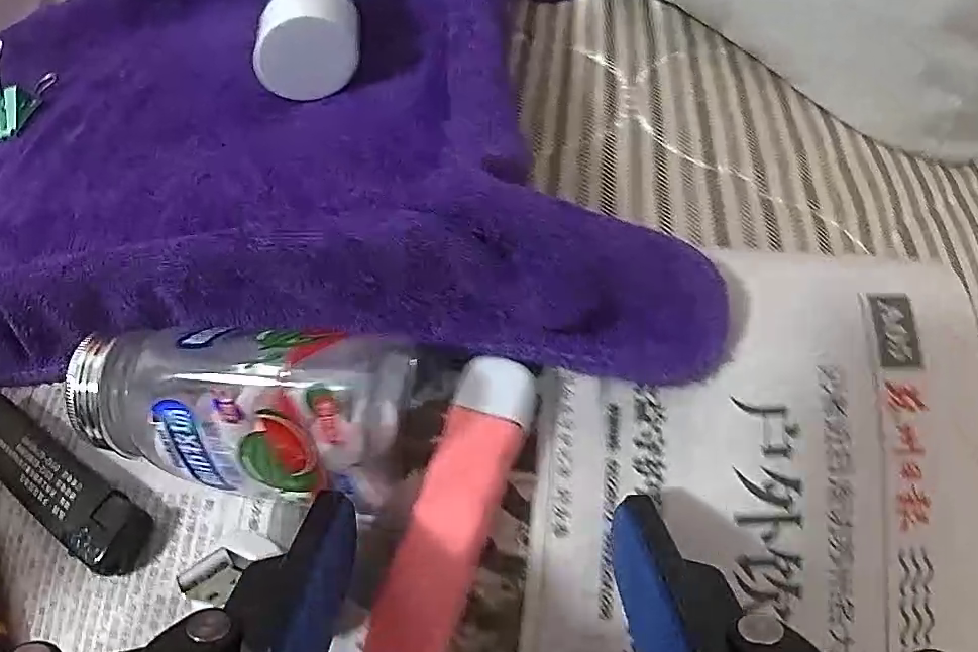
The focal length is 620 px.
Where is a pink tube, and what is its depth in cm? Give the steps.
Location: (443, 541)
Edge pixels: (398, 543), (474, 573)
Size in the image = √((474 − 398)² + (573 − 543)²) = 82 px
Physical size ≈ 1.6 cm
Depth = focal length × physical size ÷ size in the image = 620 × 1.6 ÷ 82 = 12.1 cm
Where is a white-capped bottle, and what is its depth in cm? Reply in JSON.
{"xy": [307, 16], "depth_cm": 17.6}
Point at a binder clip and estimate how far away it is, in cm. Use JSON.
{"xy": [3, 107], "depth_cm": 23.1}
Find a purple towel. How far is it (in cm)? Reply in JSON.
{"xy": [227, 208], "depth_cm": 18.2}
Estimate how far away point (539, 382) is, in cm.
14.3
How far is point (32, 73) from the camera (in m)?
0.262
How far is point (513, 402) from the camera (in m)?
0.129
